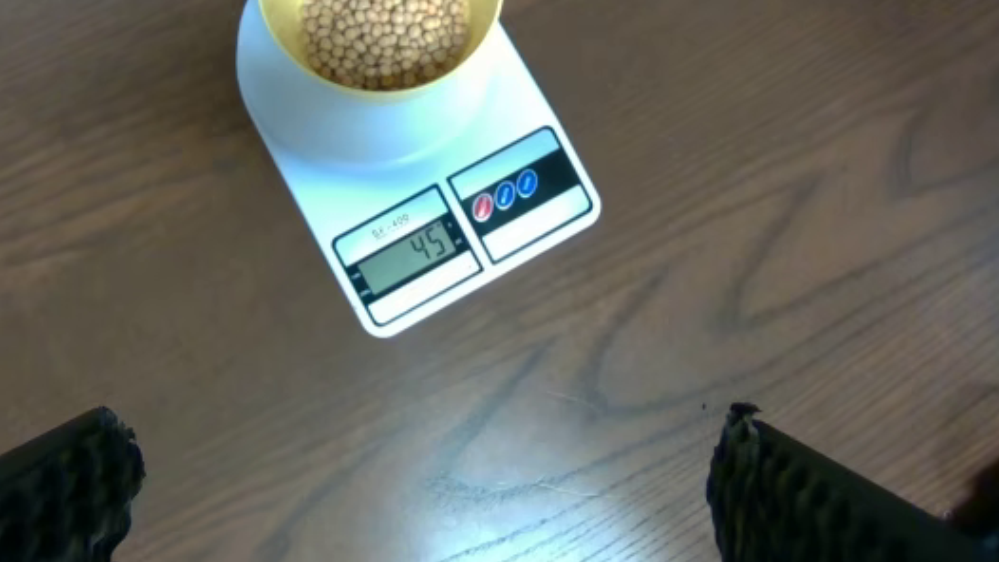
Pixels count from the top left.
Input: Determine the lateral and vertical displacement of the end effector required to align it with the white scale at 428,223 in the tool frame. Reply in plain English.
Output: In gripper coordinates, pointing the fingers straight at the white scale at 428,223 calls for a shift of 0.1 cm to the left and 7.2 cm down.
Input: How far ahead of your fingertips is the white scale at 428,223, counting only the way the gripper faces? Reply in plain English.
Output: Depth-wise, along the approach, the white scale at 428,223 lies in front of the fingers by 24.0 cm.
